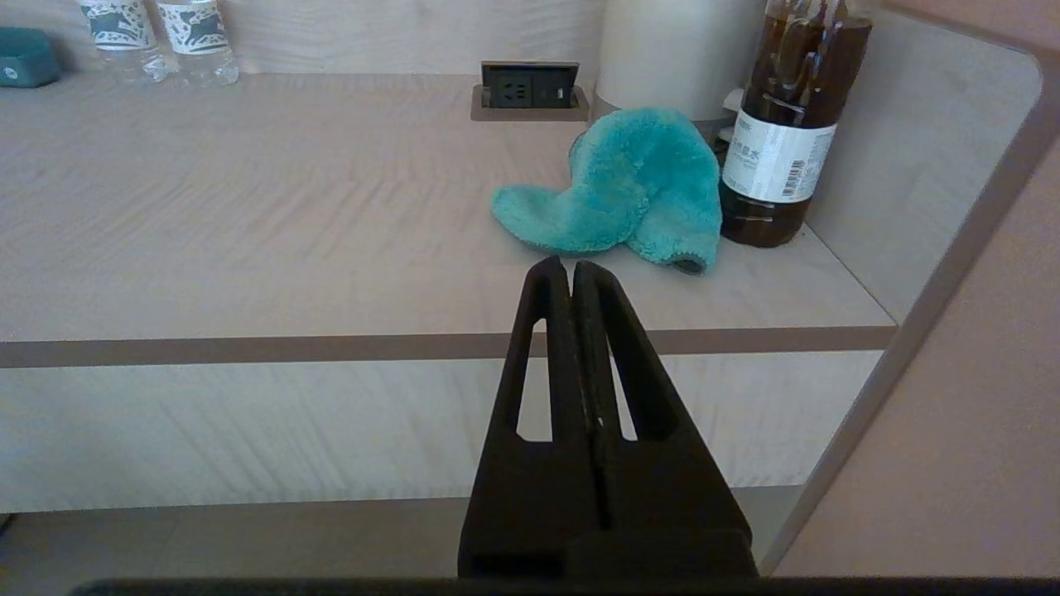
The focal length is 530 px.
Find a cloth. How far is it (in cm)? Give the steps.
Pixel: (617, 191)
Opposite edges: (601, 251), (621, 110)
Size in the image = √((621 - 601)² + (251 - 110)²) = 142 px
True size ≈ 10.3 cm
Distance = focal length · true size / size in the image = 530 · 10.3 / 142 = 38.4 cm
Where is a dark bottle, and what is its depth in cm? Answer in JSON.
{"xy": [778, 140], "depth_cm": 33.3}
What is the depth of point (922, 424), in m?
0.334
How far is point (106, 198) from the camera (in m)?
0.422
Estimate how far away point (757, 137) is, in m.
0.340
